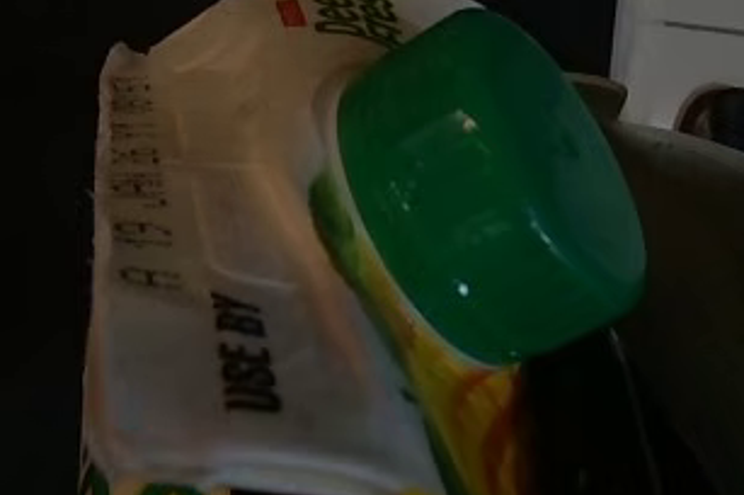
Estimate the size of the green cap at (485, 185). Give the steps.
Physical span: about 2.5 cm
Edge pixels: (412, 39), (564, 343)
Apparent span = sqrt((564 - 412)^2 + (343 - 39)^2) = 340 px
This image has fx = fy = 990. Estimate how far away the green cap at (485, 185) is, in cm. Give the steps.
Distance = focal length * physical span / apparent span = 990 * 2.5 / 340 = 7.3 cm
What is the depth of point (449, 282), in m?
0.07
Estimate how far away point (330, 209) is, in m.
0.07
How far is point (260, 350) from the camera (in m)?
0.07
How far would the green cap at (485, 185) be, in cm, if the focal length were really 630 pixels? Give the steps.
Distance = focal length * physical span / apparent span = 630 * 2.5 / 340 = 4.6 cm
